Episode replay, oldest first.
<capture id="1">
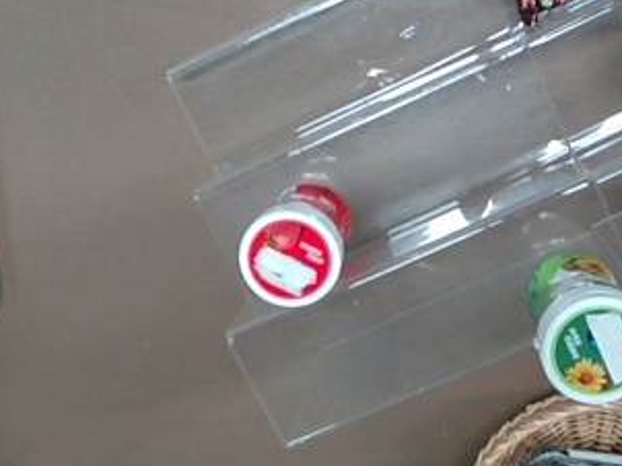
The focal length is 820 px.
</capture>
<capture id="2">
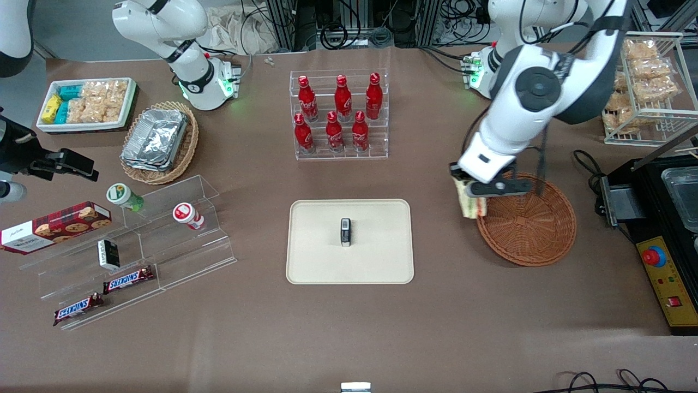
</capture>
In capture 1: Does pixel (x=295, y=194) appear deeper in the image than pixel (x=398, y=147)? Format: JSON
{"value": false}
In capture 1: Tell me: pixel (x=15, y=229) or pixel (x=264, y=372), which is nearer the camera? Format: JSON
{"value": "pixel (x=264, y=372)"}
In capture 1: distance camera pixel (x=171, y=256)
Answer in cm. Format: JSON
{"value_cm": 62.1}
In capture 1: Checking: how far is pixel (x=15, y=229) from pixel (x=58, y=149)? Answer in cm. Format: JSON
{"value_cm": 6.9}
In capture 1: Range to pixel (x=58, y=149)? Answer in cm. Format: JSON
{"value_cm": 61.4}
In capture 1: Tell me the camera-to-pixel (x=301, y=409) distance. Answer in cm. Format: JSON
{"value_cm": 50.9}
